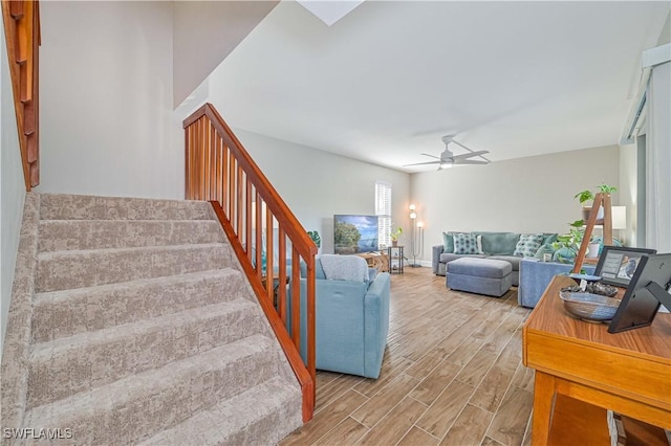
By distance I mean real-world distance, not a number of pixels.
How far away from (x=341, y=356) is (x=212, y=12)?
3.02 metres

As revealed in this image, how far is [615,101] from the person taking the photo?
131 inches

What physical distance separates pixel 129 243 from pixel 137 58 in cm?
232

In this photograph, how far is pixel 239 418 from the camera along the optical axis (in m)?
1.34

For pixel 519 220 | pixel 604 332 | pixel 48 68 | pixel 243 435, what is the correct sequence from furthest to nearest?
pixel 519 220
pixel 48 68
pixel 243 435
pixel 604 332

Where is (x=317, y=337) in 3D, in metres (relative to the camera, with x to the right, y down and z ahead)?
(-0.14, 0.89, 2.22)

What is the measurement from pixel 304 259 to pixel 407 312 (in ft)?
8.10

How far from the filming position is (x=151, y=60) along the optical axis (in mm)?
3125

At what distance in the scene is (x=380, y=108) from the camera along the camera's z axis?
143 inches

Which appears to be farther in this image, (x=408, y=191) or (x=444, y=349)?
(x=408, y=191)

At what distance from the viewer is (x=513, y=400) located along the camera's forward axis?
6.21 feet

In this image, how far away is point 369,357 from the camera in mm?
2107

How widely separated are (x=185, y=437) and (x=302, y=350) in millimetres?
999

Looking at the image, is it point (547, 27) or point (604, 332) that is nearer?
point (604, 332)

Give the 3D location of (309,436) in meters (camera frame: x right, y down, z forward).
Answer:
(-0.14, 1.16, 1.57)

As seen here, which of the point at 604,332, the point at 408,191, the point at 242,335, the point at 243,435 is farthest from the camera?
the point at 408,191

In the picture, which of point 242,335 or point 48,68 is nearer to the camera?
point 242,335

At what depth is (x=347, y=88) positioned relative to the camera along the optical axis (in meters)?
3.12

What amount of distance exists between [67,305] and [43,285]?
0.23 metres

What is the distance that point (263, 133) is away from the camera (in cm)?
471

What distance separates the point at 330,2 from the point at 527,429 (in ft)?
8.60

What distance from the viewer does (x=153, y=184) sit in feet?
10.4

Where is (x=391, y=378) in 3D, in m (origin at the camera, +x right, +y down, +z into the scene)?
(0.42, 1.17, 2.16)
